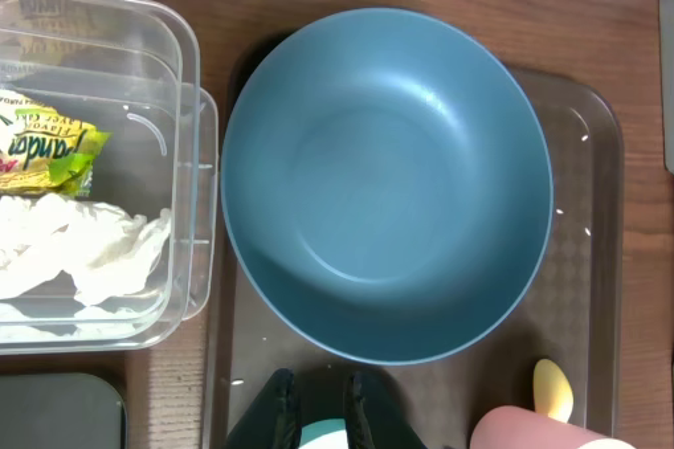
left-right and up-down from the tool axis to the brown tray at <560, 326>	18.5 cm to the right / 13.1 cm down.
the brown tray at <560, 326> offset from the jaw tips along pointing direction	19.3 cm.
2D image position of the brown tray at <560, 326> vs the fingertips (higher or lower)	Higher.
